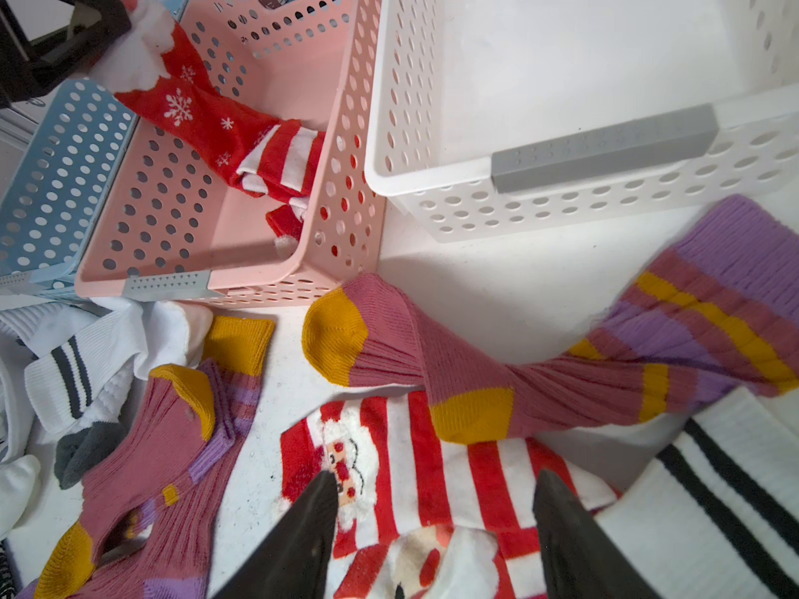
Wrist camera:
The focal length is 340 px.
Determine the left-right offset of the Santa-patterned striped sock at (418, 456) from the fingertips. Answer: Best guess: 0.9 centimeters left.
Project the fingertip-to-Santa-patterned striped sock at (418, 456) vector onto the approach axis: how long is it? Answer: About 6.7 centimeters.
